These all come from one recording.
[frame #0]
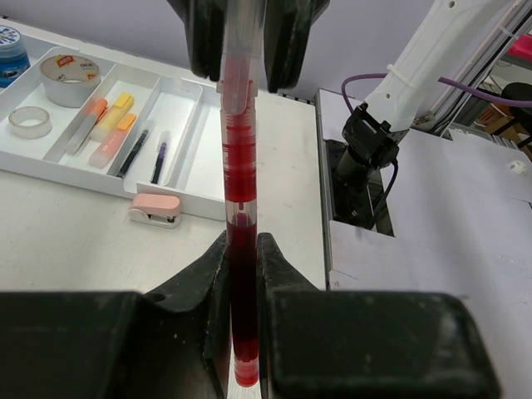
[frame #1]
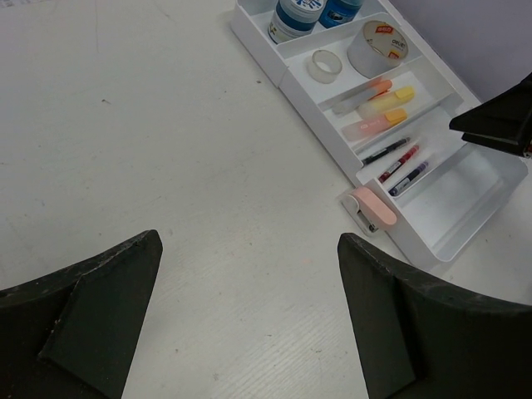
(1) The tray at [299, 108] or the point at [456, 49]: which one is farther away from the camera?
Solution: the point at [456, 49]
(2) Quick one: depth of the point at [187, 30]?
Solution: 46.3 cm
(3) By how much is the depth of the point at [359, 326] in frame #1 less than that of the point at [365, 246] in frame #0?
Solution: 39.0 cm
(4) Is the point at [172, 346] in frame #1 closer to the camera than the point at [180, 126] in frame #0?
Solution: yes
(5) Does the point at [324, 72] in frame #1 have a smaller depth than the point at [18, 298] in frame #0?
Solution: no
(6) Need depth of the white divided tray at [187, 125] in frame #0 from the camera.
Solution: 55.8 cm
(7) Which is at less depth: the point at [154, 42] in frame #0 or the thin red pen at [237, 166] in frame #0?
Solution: the thin red pen at [237, 166] in frame #0
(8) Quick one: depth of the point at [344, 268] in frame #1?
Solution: 14.1 cm
